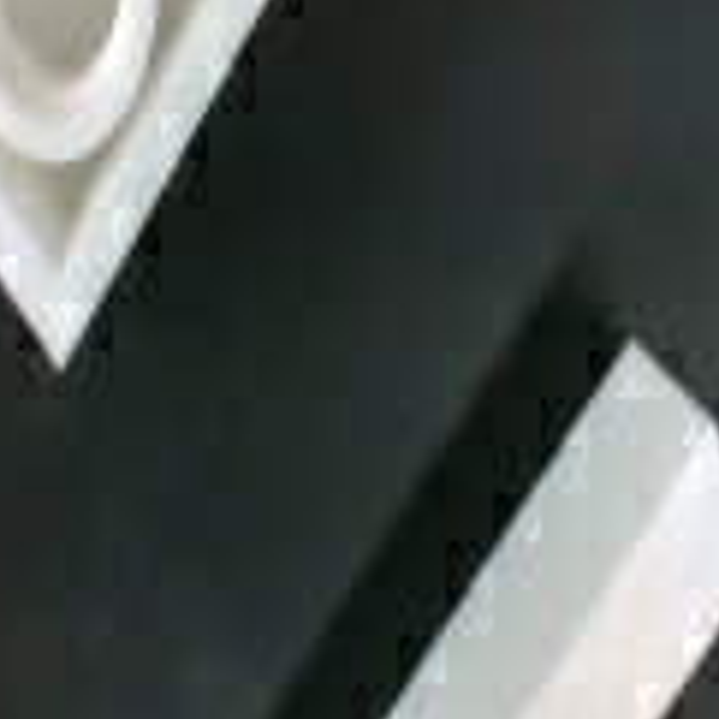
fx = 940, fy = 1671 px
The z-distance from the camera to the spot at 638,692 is 18 cm.
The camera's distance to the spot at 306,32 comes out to 18 cm.
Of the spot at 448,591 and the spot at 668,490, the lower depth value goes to the spot at 668,490.
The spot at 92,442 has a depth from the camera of 18 cm.
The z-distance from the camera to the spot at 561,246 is 20 cm.
